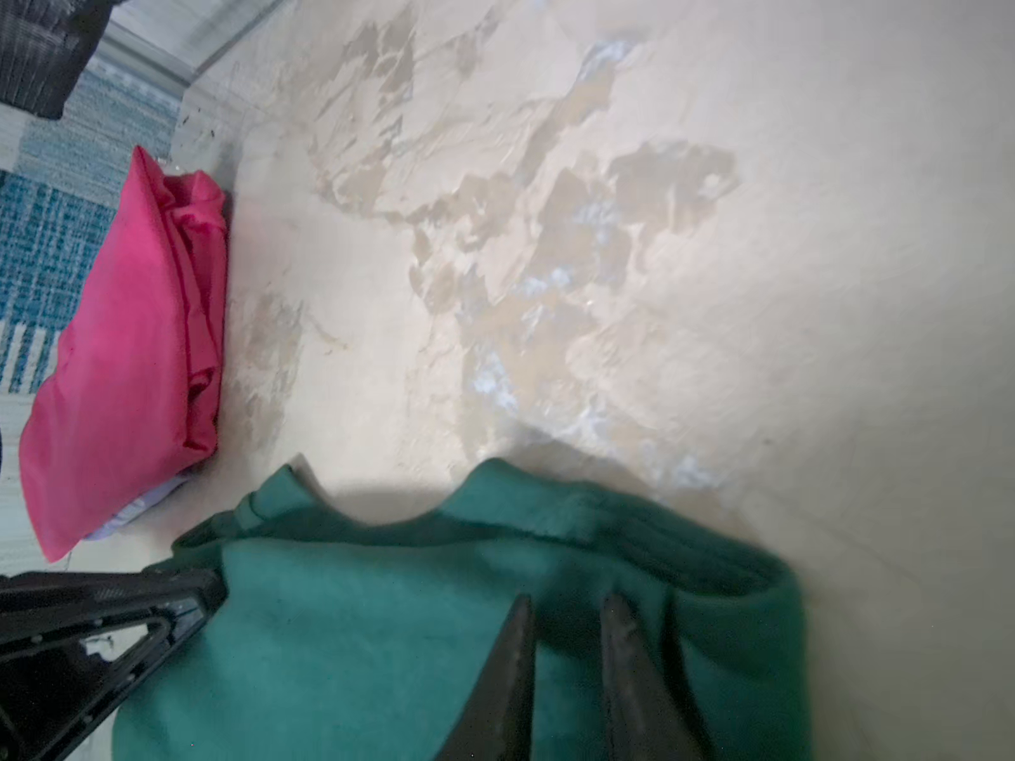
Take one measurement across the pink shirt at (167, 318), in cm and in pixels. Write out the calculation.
Real span ≈ 26.0 cm
Opposite edges: (80, 540), (219, 187)
Span in pixels = sqrt((219 - 80)^2 + (540 - 187)^2) = 379 px
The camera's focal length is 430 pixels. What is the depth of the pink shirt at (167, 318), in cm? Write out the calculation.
Depth = focal length * real span / span in pixels = 430 * 26.0 / 379 = 29.5 cm
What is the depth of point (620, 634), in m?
0.078
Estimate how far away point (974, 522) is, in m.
0.072
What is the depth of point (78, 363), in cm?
31.9
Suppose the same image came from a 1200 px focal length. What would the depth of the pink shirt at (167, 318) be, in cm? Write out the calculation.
Depth = focal length * real span / span in pixels = 1200 * 26.0 / 379 = 82.3 cm
